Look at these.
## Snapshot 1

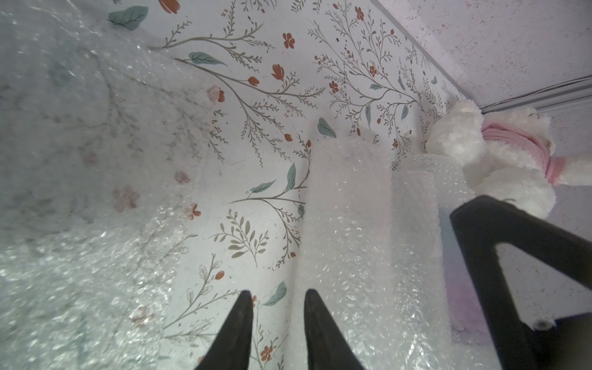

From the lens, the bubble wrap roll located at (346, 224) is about 18.3 cm away.
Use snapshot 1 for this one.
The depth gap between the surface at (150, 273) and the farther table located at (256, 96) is 5.2 cm.
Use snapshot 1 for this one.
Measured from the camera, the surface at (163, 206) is 15.5 cm away.
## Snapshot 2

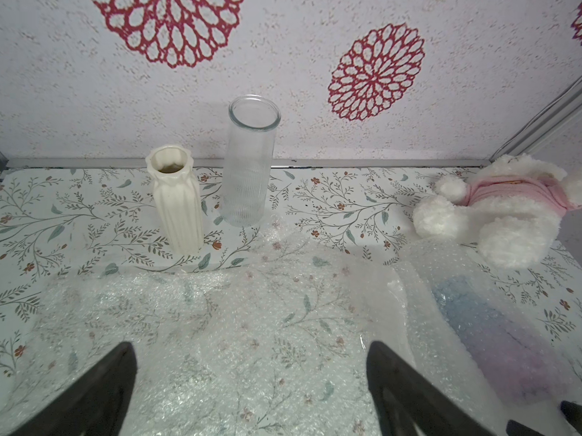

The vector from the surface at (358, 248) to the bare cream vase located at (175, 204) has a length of 32.9 cm.
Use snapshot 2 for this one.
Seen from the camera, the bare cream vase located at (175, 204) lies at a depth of 27.1 cm.
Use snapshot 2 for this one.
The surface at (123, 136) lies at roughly 43.3 cm from the camera.
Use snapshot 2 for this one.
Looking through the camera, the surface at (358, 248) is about 46.9 cm away.
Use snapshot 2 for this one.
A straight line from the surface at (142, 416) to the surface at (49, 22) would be 49.1 cm long.
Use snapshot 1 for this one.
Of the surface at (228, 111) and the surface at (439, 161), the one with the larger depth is the surface at (439, 161).
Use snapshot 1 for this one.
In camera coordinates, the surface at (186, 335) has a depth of 15.8 cm.
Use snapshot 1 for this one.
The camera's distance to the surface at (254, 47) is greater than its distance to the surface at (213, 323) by 3.6 cm.
